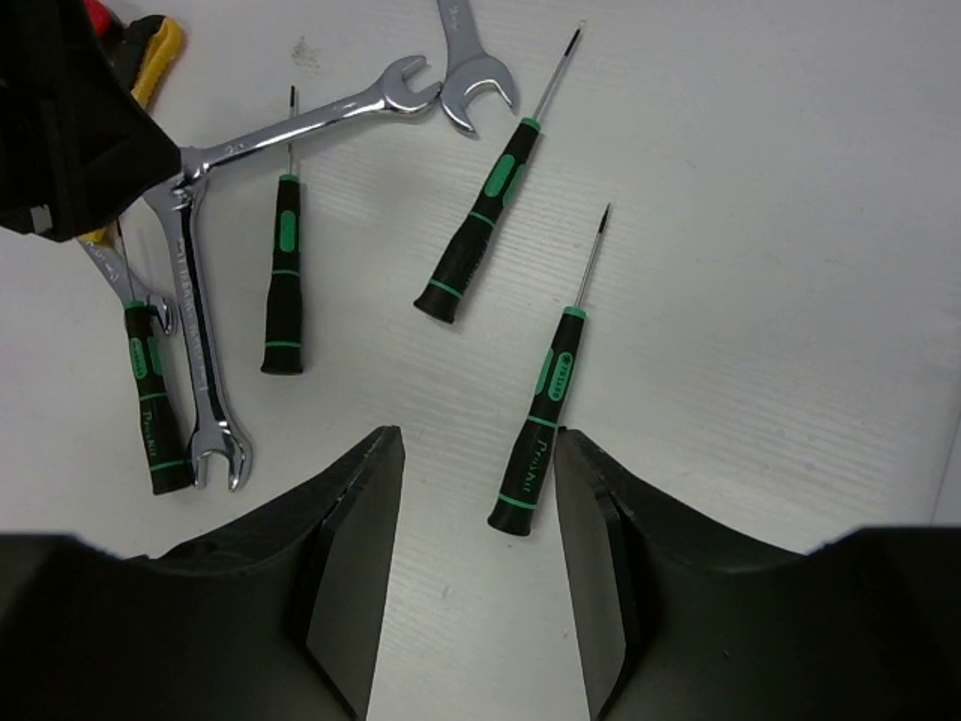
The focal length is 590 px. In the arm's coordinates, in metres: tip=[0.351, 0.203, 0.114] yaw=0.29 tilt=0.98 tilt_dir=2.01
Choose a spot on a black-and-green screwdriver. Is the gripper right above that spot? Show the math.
Black-and-green screwdriver: at (532, 451)
Where the gripper would land: (531, 433)
Error right in the image ≈ 0.000 m
Error up in the image ≈ -0.007 m
Image right, in the arm's axes = (cos(yaw), sin(yaw)) = (cos(0.29), sin(0.29)) = (0.958, 0.286)
Image up, in the arm's axes = (-sin(yaw), cos(yaw)) = (-0.286, 0.958)
Move = error right × image right + error up × image up = 0.000 × (0.958, 0.286) + (-0.007) × (-0.286, 0.958) = (0.002, -0.007) m
Goal = tip + move = (0.351, 0.203) + (0.002, -0.007) = (0.353, 0.196) m
Distance to move = √(0.002² + (-0.007)²) = 0.007 m
Lined up (within 0.02 m)? 0.007 < 0.02, so yes
